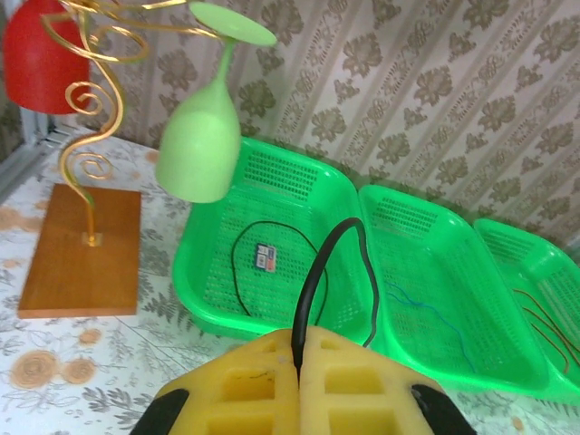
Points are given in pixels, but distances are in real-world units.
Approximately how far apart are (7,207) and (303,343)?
0.556 meters

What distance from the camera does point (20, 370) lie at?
1.160ft

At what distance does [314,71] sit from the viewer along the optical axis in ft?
1.965

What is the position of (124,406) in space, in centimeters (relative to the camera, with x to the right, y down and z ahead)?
(-17.5, 19.6, 36.3)

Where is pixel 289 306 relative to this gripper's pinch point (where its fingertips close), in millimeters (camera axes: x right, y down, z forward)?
(-7, 98, 432)

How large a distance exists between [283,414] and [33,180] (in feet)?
2.004

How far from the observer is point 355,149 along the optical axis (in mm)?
698

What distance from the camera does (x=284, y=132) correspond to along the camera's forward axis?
2.218 ft

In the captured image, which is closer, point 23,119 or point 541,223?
point 23,119

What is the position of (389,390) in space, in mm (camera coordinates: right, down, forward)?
(17, 31, 63)

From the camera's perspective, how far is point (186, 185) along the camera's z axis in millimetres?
350

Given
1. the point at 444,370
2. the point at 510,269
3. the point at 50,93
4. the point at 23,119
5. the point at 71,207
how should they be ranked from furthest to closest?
the point at 510,269
the point at 23,119
the point at 71,207
the point at 444,370
the point at 50,93

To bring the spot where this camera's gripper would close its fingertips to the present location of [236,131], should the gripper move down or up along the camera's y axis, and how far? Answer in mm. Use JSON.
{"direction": "up", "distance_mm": 120}

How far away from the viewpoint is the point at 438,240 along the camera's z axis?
74.2 centimetres

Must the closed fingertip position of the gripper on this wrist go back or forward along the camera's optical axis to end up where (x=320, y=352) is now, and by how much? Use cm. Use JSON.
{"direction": "back", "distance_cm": 1.7}

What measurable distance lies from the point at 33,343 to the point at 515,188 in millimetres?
875

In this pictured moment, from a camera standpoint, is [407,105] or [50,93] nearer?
[50,93]

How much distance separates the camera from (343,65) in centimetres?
59.3

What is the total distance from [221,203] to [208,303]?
7.95 inches

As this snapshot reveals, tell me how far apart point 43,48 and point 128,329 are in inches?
12.37

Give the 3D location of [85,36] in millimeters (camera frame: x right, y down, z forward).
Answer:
(-174, -153, 294)

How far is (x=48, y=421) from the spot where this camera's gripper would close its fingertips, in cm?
37.2

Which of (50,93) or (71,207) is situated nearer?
(50,93)

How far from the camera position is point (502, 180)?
745mm

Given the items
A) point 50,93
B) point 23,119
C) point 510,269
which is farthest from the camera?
point 510,269

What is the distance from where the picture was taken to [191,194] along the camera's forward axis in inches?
14.08
